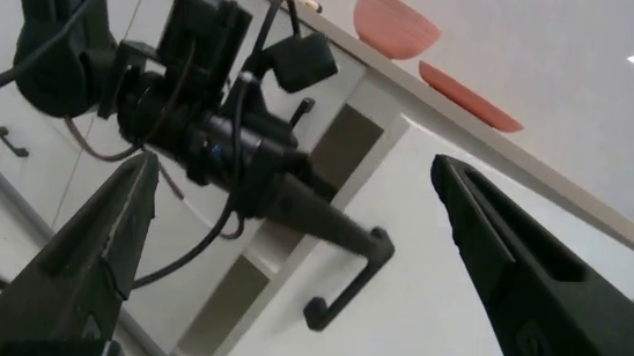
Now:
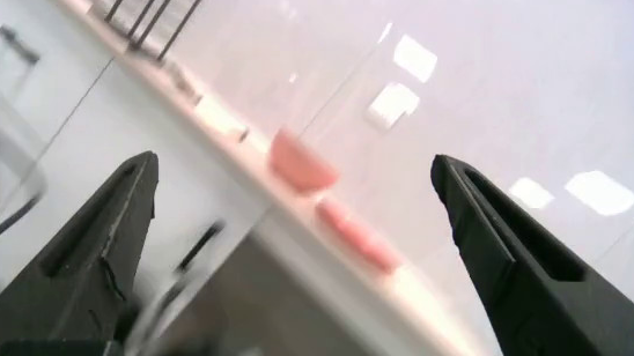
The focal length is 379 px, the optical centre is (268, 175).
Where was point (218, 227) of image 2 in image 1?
[307, 104]
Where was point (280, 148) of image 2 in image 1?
[365, 12]
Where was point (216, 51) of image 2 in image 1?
out of view
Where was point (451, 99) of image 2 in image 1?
out of view
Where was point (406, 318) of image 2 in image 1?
[542, 174]
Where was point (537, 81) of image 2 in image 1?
out of view
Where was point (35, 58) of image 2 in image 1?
out of view
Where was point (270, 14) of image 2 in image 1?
out of view
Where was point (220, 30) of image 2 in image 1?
out of view
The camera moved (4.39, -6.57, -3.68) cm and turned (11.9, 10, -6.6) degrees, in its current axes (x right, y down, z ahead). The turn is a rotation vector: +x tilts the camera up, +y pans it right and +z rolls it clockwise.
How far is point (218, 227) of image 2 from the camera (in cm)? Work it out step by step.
Same point in image 1: (307, 104)
Lens distortion: small
Without the rotation = (307, 104) rotated by (-11.9, -10, 6.6) degrees = (244, 185)
Parallax in y = 185 − 227 = -42 px
Pixels from centre = 185 − 175 = 10 px
Depth = (focal length × move down − pixels from centre × move ahead) ÷ parallax = (379 × (-6.57) − 10 × (-3.68)) ÷ (-42) = (-2490.03 − (-36.8)) ÷ (-42) = -2453.23 ÷ (-42) = 58.4 cm
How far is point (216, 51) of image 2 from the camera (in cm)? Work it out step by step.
Same point in image 1: out of view, so can't triangulate
Depth ≈ 128.1 cm
